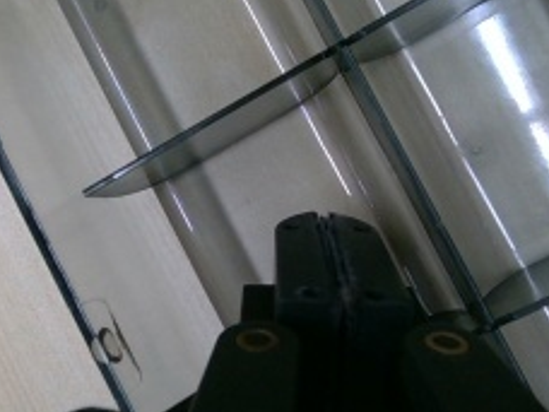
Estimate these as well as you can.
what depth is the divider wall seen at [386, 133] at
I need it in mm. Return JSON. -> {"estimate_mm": 121}
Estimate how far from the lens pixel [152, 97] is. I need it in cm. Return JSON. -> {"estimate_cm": 13.1}
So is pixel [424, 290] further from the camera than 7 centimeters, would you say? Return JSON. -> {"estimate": true}
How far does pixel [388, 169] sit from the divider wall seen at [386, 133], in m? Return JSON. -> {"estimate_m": 0.008}
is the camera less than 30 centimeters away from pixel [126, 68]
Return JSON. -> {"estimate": true}
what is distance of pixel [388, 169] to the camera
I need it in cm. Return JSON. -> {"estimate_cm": 12.2}
